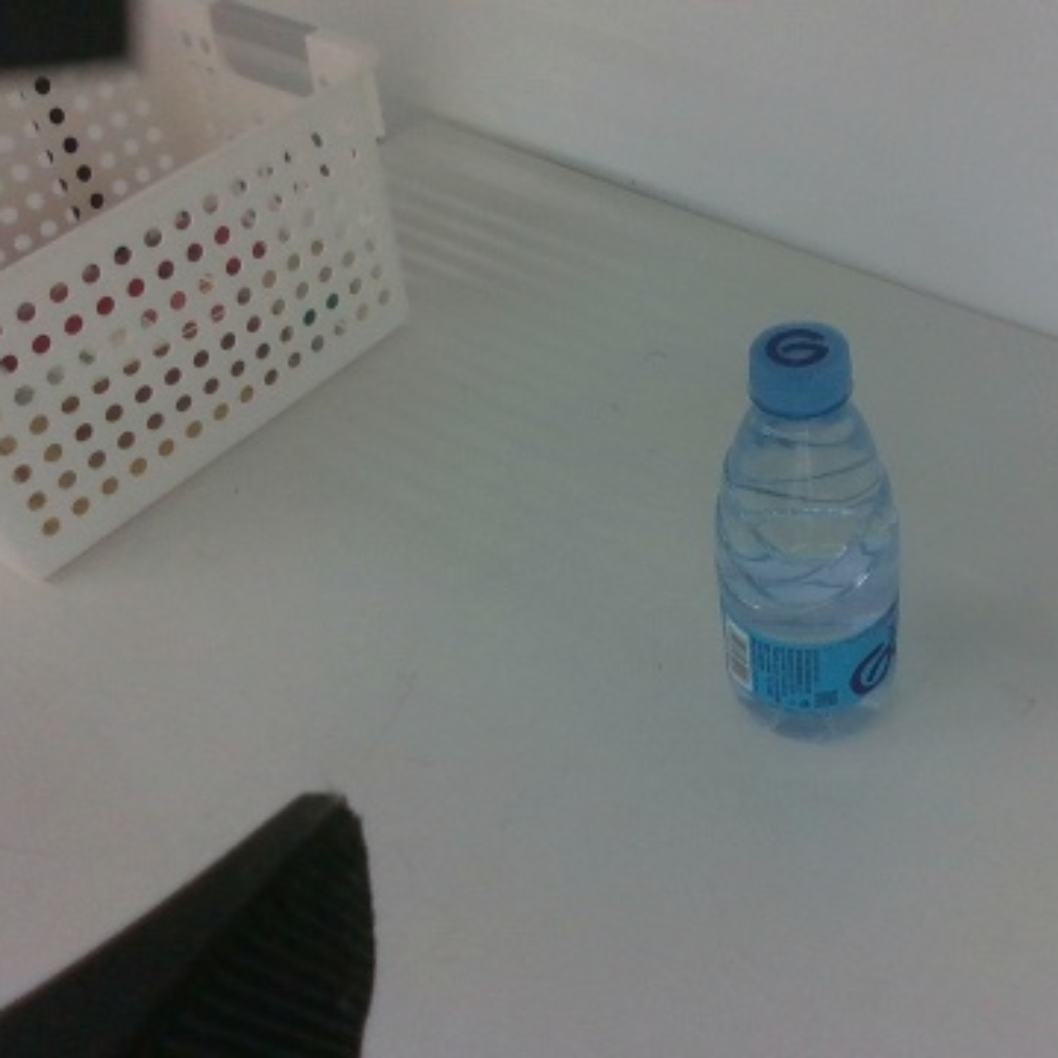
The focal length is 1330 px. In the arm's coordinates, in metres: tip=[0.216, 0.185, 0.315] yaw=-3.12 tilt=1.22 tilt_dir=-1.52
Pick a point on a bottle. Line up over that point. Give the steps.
Bottle: pixel (803, 545)
Where the gripper would land: below the picture
Gap right in the picture ≈ 0.014 m
Gap up in the picture ≈ 0.260 m
Picture right, in the arm's axes = (cos(yaw), sin(yaw)) = (cos(-3.12), sin(-3.12)) = (-1.000, -0.022)
Picture up, in the arm's axes = (-sin(yaw), cos(yaw)) = (0.022, -1.000)
Move = gap right * picture right + gap up * picture up = 0.014 * (-1.000, -0.022) + 0.260 * (0.022, -1.000) = (-0.008, -0.260) m
New position = tip + move = (0.216, 0.185) + (-0.008, -0.260) = (0.208, -0.075) m
Distance to move = sqrt((-0.008)^2 + (-0.260)^2) = 0.260 m
Lined up to begin with (within 0.02 m)? 0.260 >= 0.02, so no
